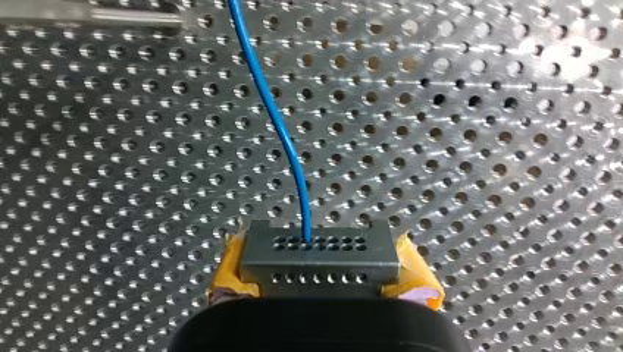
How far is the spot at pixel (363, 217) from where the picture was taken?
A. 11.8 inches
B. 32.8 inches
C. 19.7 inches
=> A
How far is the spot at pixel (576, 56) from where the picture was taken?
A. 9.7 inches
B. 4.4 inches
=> A
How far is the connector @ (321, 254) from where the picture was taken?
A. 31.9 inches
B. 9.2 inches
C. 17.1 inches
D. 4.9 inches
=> D
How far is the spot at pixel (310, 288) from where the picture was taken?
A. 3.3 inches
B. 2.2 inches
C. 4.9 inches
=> C
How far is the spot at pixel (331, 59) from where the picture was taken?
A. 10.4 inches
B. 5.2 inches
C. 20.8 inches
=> A
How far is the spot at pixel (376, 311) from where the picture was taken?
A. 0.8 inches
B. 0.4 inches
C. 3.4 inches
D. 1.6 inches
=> C
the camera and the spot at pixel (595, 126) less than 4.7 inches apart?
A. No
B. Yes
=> A
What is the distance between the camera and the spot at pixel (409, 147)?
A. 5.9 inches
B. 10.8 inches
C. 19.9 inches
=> B
